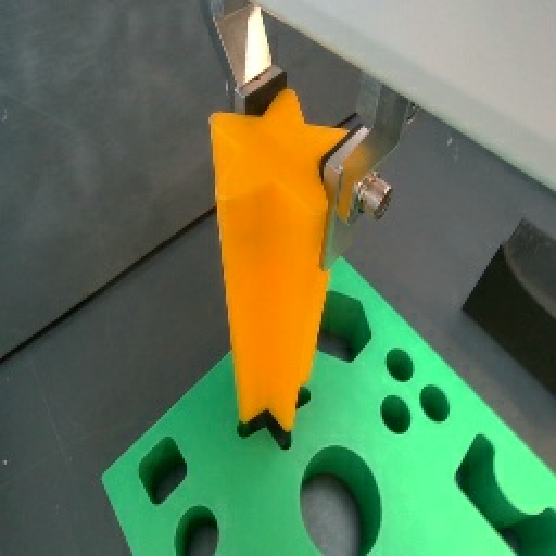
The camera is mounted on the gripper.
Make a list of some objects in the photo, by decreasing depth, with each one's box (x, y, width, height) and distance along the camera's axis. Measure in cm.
1. black curved block: [463, 222, 93, 171], 30.4 cm
2. green shape sorting board: [102, 261, 454, 295], 22.8 cm

